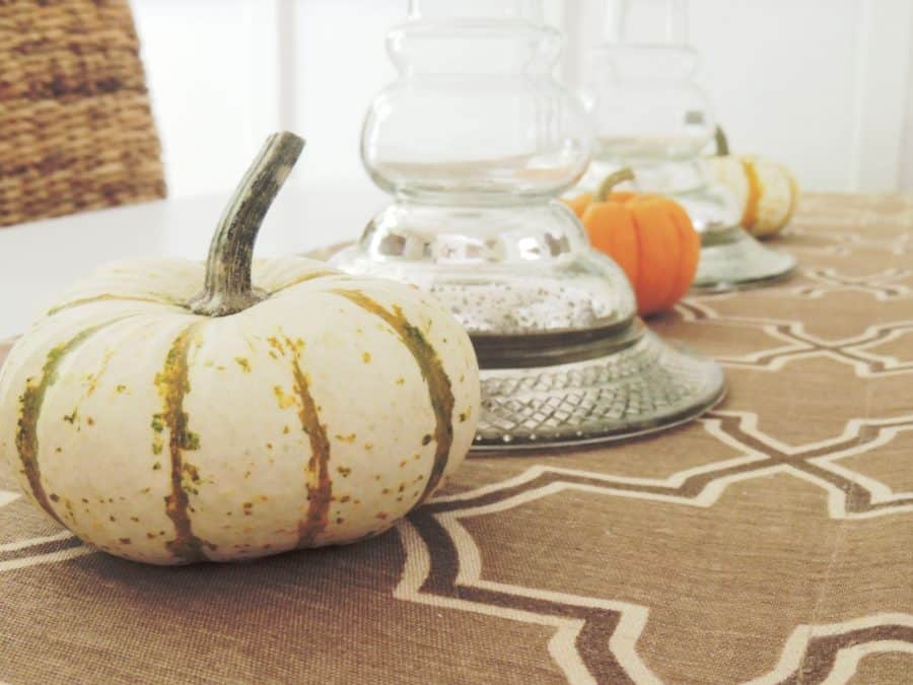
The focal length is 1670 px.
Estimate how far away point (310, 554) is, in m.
0.532
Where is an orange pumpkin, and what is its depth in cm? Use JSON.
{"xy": [642, 241], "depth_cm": 85.5}
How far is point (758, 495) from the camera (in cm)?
57.5
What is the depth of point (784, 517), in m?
0.556
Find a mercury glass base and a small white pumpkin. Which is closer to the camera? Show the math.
Mercury glass base: at (538, 324), depth ≈ 65.4 cm
Small white pumpkin: at (756, 188), depth ≈ 115.0 cm
Compare the depths: 65.4 < 115.0
Answer: mercury glass base
